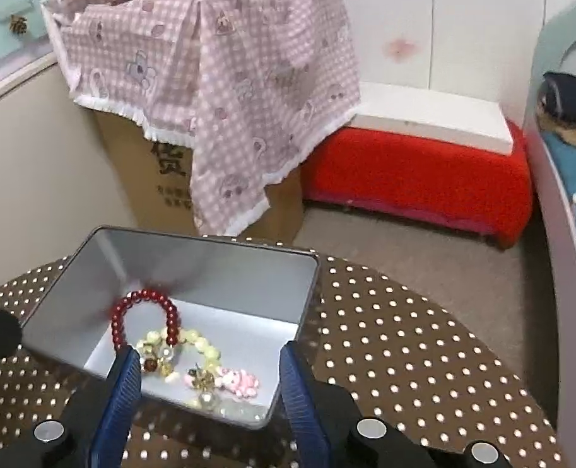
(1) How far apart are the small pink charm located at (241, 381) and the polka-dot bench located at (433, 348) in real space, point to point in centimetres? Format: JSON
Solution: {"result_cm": 12.0}
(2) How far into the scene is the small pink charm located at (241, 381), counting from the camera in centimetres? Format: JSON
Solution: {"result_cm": 20.8}
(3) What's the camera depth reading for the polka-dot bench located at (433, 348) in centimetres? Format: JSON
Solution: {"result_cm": 22.6}
